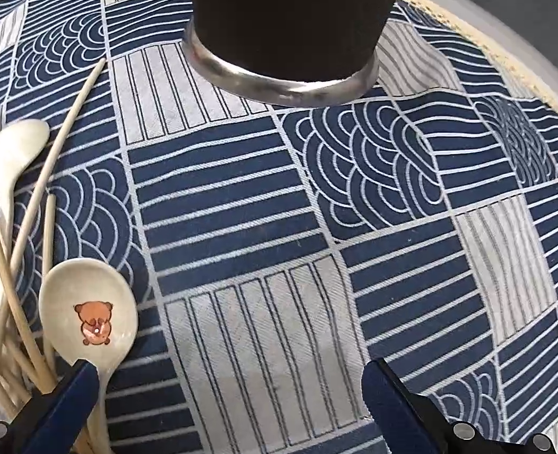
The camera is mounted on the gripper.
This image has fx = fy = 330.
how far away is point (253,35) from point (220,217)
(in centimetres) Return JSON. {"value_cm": 8.3}
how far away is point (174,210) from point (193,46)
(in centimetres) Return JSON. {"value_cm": 9.9}
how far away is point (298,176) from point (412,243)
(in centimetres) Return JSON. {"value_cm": 6.1}
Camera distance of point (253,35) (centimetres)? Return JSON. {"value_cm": 12.6}
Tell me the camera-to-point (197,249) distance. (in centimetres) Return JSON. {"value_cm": 12.7}
